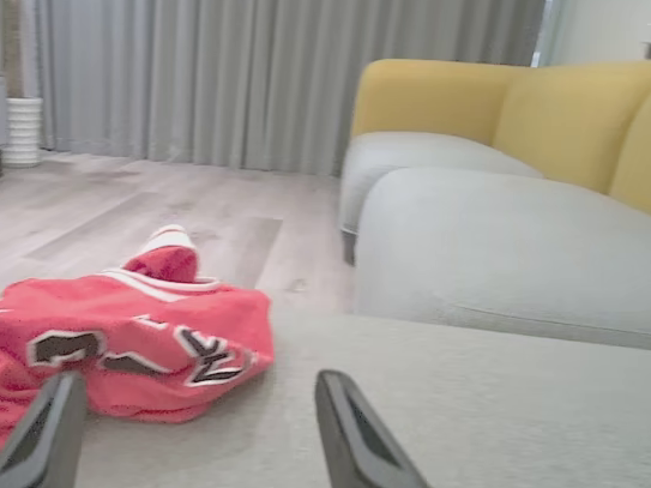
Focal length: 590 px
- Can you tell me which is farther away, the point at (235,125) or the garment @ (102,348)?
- The point at (235,125)
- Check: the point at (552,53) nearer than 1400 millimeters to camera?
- No
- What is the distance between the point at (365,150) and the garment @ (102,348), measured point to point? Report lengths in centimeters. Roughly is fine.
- 209 centimeters
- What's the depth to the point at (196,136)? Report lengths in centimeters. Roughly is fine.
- 380 centimeters
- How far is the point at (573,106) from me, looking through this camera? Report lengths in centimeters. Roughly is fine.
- 207 centimeters
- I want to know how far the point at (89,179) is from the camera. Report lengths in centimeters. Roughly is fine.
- 297 centimeters
